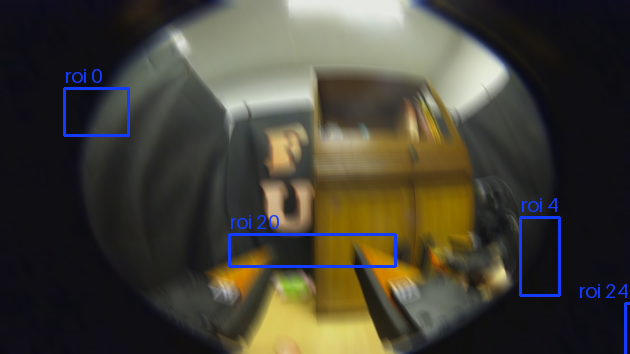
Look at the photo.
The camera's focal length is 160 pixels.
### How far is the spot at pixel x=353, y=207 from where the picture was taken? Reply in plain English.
I'd estimate 40.5 centimeters.

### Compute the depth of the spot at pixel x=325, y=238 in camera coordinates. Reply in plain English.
39.5 centimeters or so.

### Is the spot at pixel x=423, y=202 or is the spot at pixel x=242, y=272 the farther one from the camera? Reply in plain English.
The spot at pixel x=423, y=202 is deeper.

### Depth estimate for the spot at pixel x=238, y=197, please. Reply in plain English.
About 93.7 centimeters from the camera.

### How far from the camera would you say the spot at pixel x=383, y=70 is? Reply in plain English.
I'd estimate 165.2 centimeters.

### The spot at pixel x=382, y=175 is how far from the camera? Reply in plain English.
About 39.9 centimeters from the camera.

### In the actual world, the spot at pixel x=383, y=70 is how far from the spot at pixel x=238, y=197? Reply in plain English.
Around 260.2 centimeters, point to point.

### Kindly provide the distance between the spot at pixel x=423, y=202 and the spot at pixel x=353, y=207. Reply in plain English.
I'd say 21.7 centimeters.

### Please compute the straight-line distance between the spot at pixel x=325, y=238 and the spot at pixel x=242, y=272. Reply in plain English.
Just about 32.9 centimeters.

